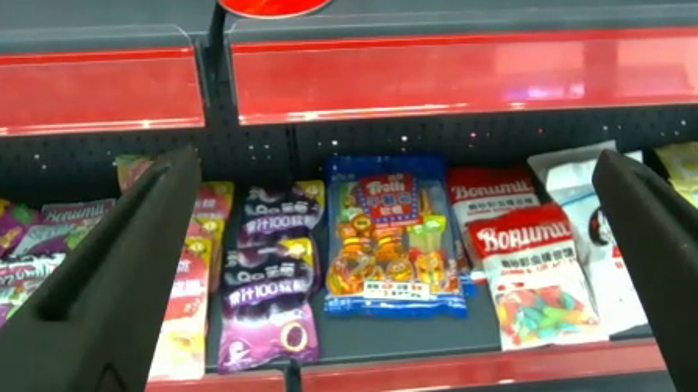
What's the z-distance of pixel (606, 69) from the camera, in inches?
10.0 inches

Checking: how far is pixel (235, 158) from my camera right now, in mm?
705 millimetres

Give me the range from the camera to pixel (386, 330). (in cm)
56.9 centimetres

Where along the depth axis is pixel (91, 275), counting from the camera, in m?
0.090 metres

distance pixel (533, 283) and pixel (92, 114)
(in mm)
497 millimetres

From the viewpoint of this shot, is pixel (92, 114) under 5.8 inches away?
No

